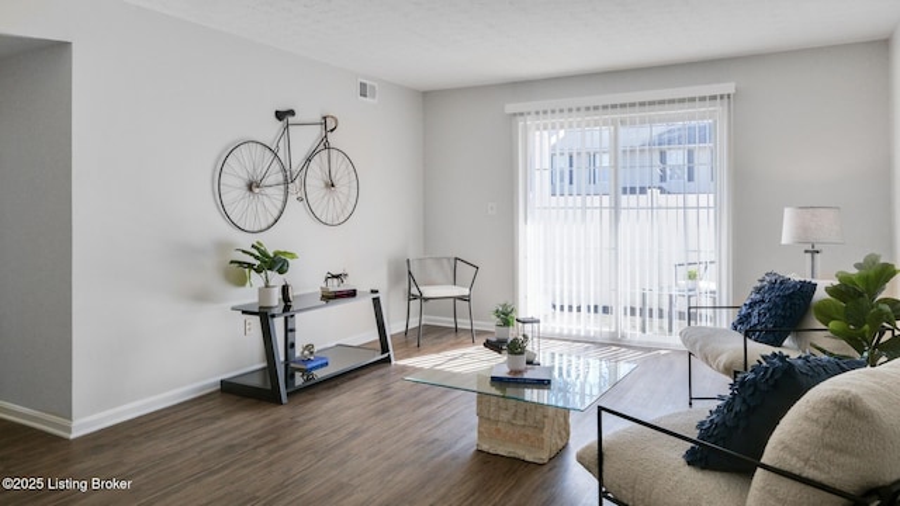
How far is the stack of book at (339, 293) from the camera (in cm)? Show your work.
Edge pixels: (321, 293), (357, 292)
Real size: about 25.9 cm
Apparent size = sqrt((357 - 321)^2 + (293 - 292)^2) = 36 px
Focal length: about 590 px
Distance from the camera = focal length * real size / apparent size = 590 * 25.9 / 36 = 424.5 cm
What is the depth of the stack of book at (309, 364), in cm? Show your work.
Edge pixels: (290, 366), (328, 362)
Real size: about 26.8 cm
Apparent size = sqrt((328 - 290)^2 + (366 - 362)^2) = 38 px
Distance from the camera = focal length * real size / apparent size = 590 * 26.8 / 38 = 416.1 cm
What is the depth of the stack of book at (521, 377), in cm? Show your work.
Edge pixels: (490, 373), (553, 375)
Real size: about 30.4 cm
Apparent size = sqrt((553 - 490)^2 + (375 - 373)^2) = 63 px
Distance from the camera = focal length * real size / apparent size = 590 * 30.4 / 63 = 284.7 cm
